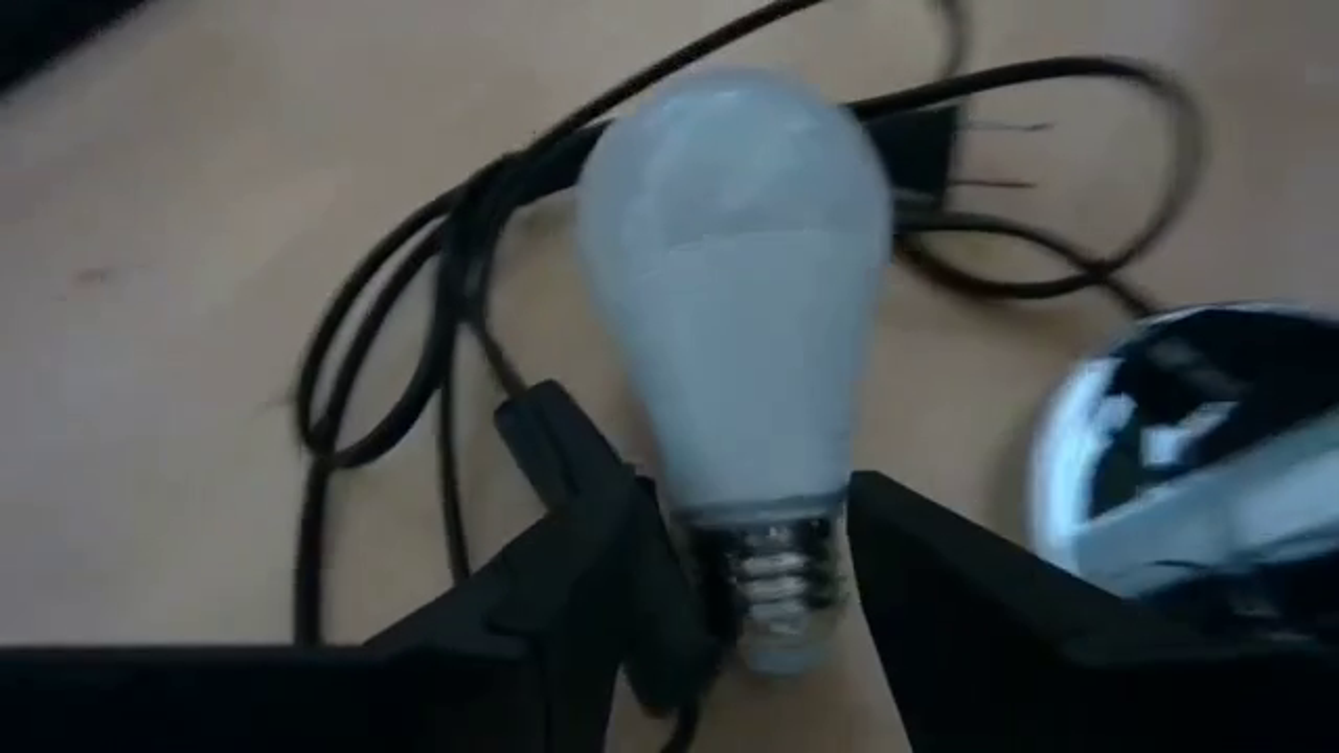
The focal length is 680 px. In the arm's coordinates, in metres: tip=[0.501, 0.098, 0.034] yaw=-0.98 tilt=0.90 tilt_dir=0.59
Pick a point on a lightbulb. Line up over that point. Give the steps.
Lightbulb: at (731, 314)
Where the gripper would land: (737, 506)
Gap right in the picture ≈ -0.001 m
Gap up in the picture ≈ 0.029 m
Picture right, in the arm's axes = (cos(yaw), sin(yaw)) = (cos(-0.98), sin(-0.98)) = (0.557, -0.830)
Picture up, in the arm's axes = (-sin(yaw), cos(yaw)) = (0.830, 0.557)
Move = gap right × picture right + gap up × picture up = -0.001 × (0.557, -0.830) + 0.029 × (0.830, 0.557) = (0.024, 0.017) m
New position = tip + move = (0.501, 0.098) + (0.024, 0.017) = (0.525, 0.115) m
Length of the move = √(0.024² + 0.017²) = 0.029 m
Lined up before moving (within 0.02 m)? 0.029 ≥ 0.02, so no
